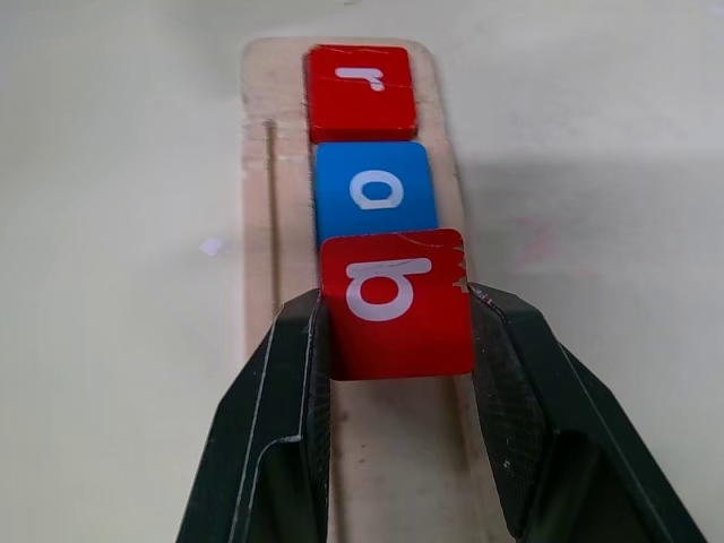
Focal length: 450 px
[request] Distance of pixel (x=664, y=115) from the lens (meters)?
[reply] 0.162 meters
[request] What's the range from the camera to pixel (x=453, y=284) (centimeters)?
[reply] 9.4 centimeters
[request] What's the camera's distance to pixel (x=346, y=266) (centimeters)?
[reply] 9.7 centimeters
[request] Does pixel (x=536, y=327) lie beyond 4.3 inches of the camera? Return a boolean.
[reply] false
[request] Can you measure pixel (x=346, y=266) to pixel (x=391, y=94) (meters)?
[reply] 0.067 meters
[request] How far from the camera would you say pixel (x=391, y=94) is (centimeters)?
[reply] 13.6 centimeters
